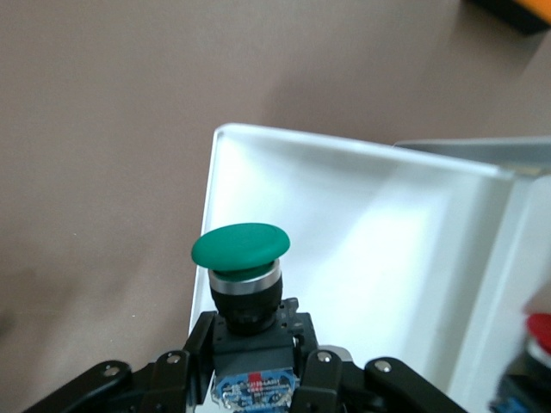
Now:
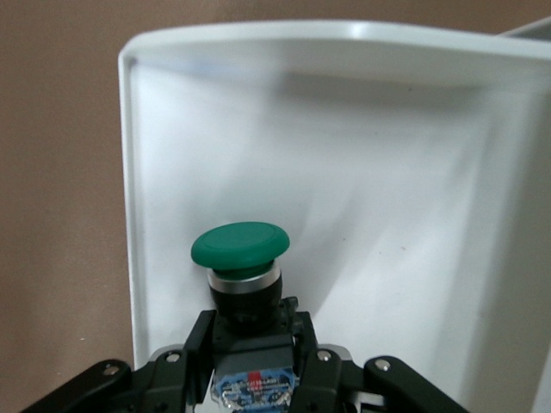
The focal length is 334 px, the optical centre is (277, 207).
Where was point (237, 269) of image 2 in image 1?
moved
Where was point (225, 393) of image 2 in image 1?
moved
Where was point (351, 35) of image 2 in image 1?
[352, 147]
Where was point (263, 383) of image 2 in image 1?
moved
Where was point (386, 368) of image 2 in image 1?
on the gripper
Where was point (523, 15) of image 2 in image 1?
[495, 110]
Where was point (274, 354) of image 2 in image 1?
moved
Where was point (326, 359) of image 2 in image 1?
on the gripper
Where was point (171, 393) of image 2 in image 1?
on the gripper
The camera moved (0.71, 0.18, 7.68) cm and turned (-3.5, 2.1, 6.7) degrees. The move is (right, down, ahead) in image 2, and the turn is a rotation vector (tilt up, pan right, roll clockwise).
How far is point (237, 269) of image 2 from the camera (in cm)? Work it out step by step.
In image 1: it moved, so can't triangulate
Estimated depth ≈ 12.7 cm
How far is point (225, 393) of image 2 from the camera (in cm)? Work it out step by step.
In image 1: it moved, so can't triangulate
Estimated depth ≈ 13.4 cm
